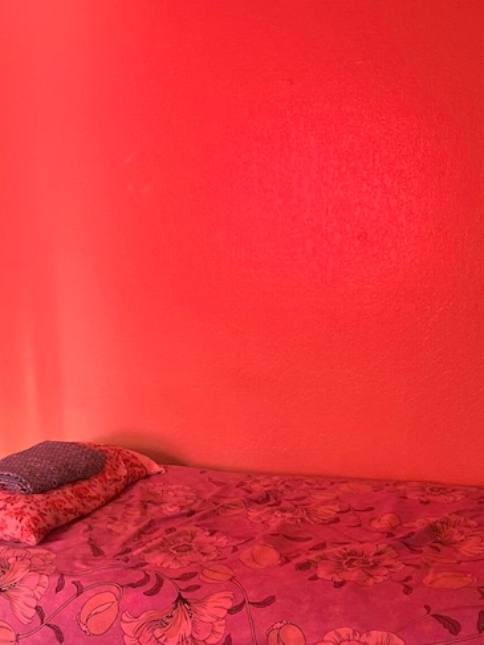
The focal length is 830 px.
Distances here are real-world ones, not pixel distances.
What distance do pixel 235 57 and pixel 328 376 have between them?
104 centimetres

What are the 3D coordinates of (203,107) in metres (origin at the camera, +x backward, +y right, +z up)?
(-2.68, -0.12, 0.68)

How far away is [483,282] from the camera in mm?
2409

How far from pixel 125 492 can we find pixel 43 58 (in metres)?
1.48

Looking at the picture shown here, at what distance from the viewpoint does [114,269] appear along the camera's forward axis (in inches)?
113

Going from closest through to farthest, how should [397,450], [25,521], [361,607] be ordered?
[361,607], [25,521], [397,450]

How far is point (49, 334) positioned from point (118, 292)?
33cm

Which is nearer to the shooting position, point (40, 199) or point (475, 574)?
point (475, 574)

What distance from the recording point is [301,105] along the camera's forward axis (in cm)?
256

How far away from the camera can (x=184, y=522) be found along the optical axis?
7.45 feet

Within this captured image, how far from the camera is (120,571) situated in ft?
6.42

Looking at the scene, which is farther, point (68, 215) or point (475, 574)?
point (68, 215)

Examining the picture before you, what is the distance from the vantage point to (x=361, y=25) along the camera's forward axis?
8.09ft

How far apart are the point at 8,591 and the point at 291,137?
60.4 inches

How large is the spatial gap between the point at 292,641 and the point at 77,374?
59.1 inches

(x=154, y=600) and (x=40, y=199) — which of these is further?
(x=40, y=199)

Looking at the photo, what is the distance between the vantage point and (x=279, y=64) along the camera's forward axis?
8.43ft

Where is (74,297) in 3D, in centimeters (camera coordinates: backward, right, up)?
(-293, -59, 9)

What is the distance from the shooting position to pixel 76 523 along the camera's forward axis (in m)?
2.28

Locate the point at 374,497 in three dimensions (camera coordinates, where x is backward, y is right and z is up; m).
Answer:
(-2.40, 0.39, -0.51)

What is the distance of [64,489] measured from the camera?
235cm

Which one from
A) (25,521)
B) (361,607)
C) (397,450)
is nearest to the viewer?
(361,607)

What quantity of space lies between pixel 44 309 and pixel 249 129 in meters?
0.98
